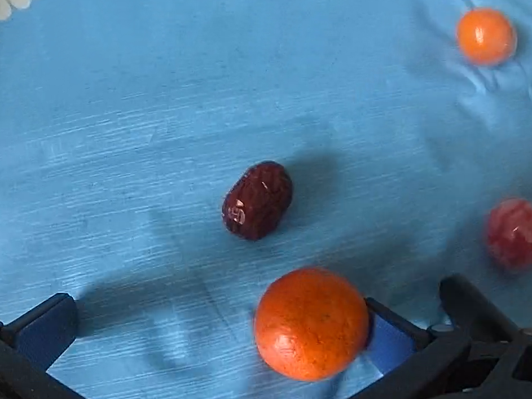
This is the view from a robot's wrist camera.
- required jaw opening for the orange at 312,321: 3.4 centimeters
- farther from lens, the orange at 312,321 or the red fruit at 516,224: the red fruit
